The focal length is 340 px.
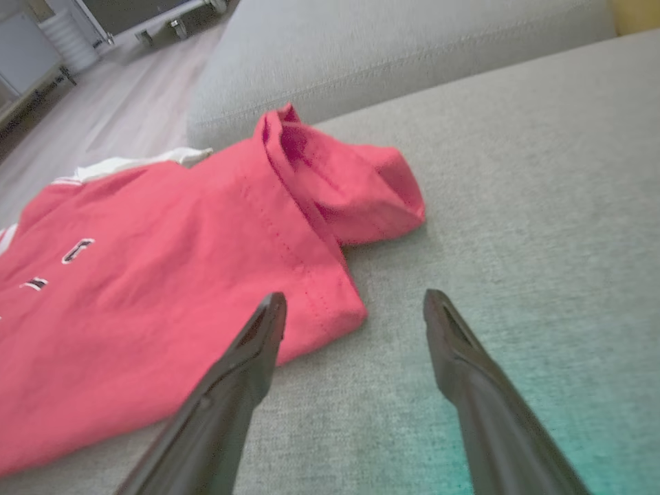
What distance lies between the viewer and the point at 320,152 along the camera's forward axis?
6.04 inches

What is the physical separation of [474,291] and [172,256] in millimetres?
132

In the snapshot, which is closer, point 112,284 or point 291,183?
point 291,183

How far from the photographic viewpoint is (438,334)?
8.7cm

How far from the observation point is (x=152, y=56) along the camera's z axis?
7.371 feet

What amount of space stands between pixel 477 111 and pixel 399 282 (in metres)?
0.140

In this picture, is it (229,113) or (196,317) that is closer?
(196,317)

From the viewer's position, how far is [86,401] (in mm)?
136

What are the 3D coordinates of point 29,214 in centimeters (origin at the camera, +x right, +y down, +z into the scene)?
(-21.9, -2.4, 25.6)

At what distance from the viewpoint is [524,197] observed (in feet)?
0.488

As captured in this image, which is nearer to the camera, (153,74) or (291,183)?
(291,183)

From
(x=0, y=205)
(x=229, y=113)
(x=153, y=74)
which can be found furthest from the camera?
(x=153, y=74)

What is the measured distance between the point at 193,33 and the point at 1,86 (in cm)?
114.1

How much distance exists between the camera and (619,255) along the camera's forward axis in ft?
0.386

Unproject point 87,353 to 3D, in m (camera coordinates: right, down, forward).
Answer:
(-0.105, 0.046, 0.146)

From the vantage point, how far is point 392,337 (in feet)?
0.408

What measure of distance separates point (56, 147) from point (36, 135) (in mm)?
443

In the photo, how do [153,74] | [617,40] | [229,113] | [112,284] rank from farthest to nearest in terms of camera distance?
[153,74] > [229,113] > [617,40] > [112,284]

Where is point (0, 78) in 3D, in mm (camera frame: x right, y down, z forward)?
(-1865, -960, 1991)

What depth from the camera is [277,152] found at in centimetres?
14.2

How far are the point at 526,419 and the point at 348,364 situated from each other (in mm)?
72

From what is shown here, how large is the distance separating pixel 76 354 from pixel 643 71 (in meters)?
0.338

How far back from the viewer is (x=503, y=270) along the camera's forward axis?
128 millimetres
